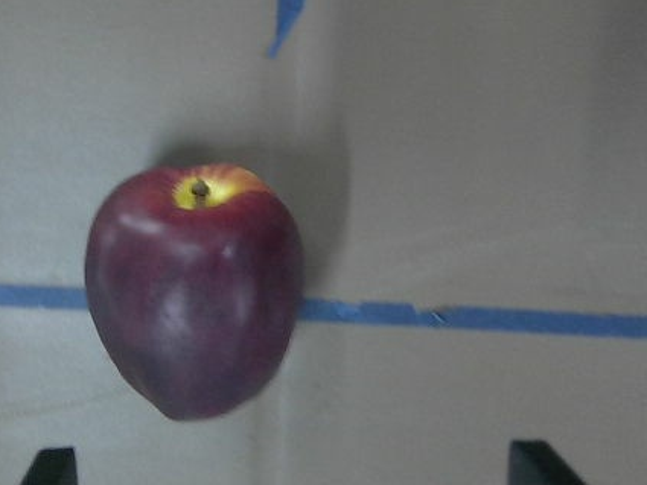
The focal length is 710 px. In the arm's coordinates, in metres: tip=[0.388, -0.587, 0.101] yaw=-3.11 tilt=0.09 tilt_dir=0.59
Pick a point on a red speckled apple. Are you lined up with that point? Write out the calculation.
Red speckled apple: at (194, 265)
Where the gripper would land: (289, 342)
Offset right in the image ≈ -0.029 m
Offset up in the image ≈ 0.030 m
Image right, in the arm's axes = (cos(yaw), sin(yaw)) = (cos(-3.11), sin(-3.11)) = (-1.000, -0.032)
Image up, in the arm's axes = (-sin(yaw), cos(yaw)) = (0.032, -1.000)
Move = offset right · image right + offset up · image up = -0.029 · (-1.000, -0.032) + 0.030 · (0.032, -1.000) = (0.030, -0.029) m
New position = tip + move = (0.388, -0.587) + (0.030, -0.029) = (0.418, -0.616) m
Length of the move = √(0.030² + (-0.029)²) = 0.042 m
Lined up (within 0.02 m)? 0.042 ≥ 0.02, so no
